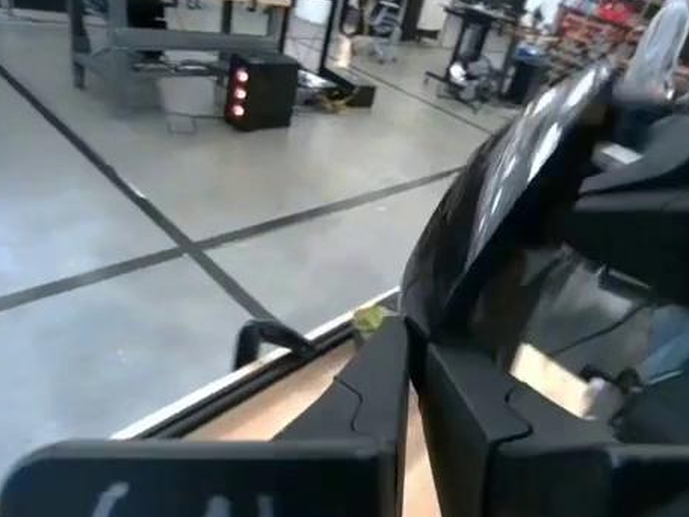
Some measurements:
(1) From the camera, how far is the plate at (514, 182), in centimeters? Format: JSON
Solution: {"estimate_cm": 10}
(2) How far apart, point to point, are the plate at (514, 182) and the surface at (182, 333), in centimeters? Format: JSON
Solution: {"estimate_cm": 189}
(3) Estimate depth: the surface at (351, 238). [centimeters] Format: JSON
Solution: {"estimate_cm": 272}
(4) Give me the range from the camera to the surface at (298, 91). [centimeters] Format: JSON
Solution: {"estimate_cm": 423}
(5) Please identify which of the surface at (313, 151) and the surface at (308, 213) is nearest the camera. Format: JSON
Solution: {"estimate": "surface at (308, 213)"}
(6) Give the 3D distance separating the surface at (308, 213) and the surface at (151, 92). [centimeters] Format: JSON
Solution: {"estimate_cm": 187}
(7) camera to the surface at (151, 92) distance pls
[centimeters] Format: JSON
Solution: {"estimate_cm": 378}
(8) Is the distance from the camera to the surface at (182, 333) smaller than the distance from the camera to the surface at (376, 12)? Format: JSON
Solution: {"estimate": true}
